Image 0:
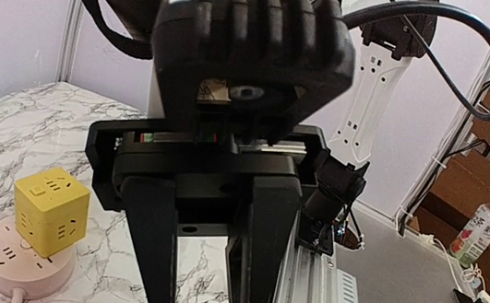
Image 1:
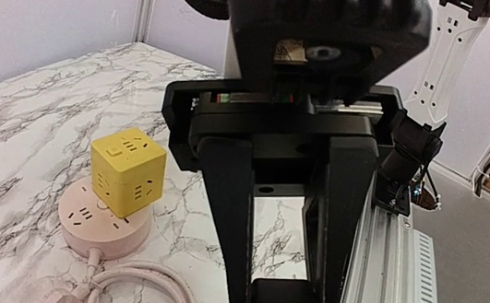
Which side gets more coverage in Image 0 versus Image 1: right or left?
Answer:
right
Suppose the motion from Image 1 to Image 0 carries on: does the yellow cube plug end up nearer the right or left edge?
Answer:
left
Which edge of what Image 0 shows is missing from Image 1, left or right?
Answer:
right
